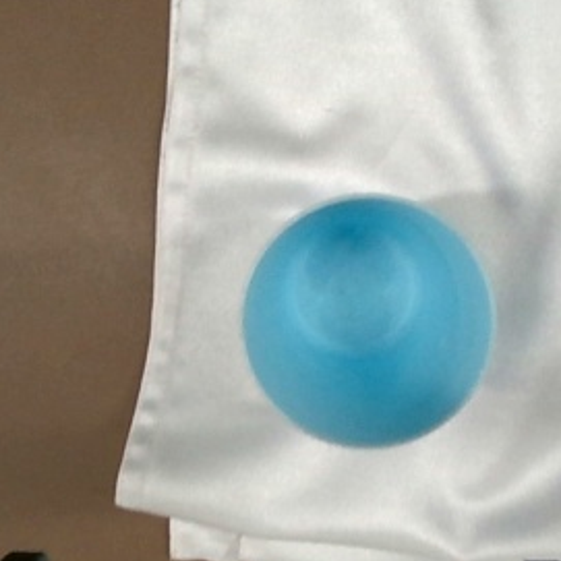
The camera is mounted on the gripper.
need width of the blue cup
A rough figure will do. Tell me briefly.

For the blue cup, the width is 8 cm.

